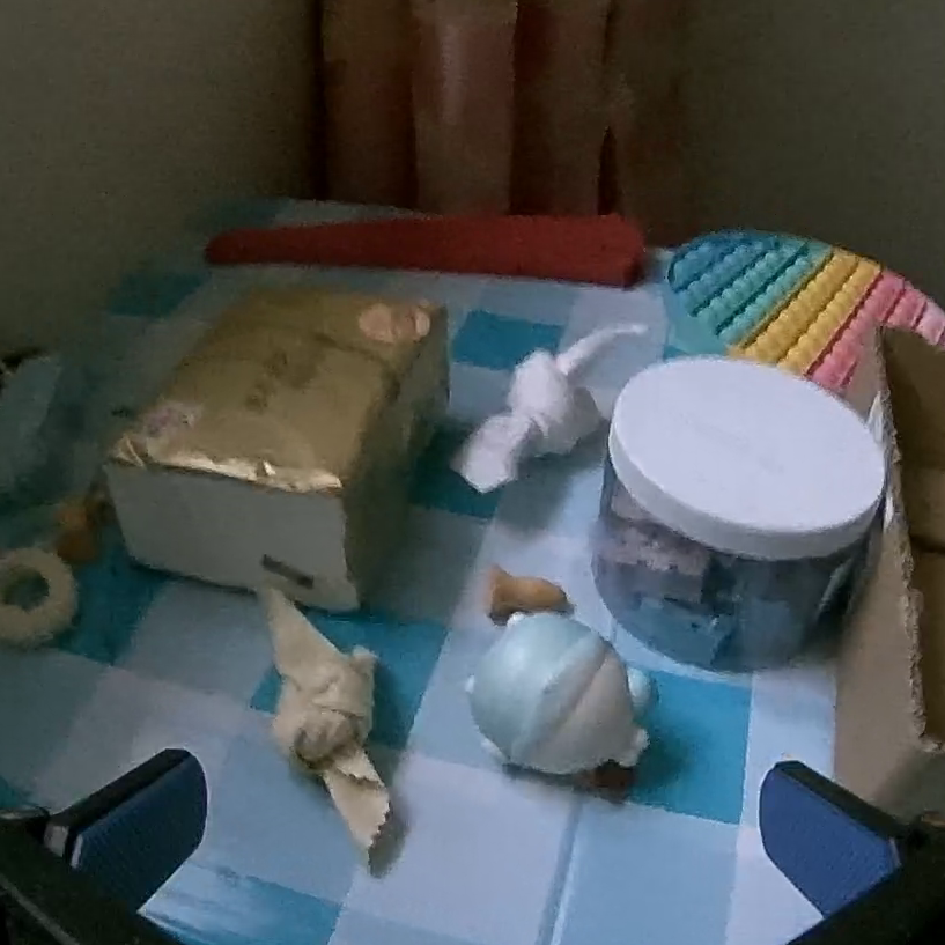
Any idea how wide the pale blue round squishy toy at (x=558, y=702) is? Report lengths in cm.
5.5

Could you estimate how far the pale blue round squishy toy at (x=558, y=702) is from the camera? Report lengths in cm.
23.6

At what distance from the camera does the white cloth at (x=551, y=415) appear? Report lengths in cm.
35.3

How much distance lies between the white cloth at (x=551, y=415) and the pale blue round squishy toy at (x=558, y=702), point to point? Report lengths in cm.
15.4

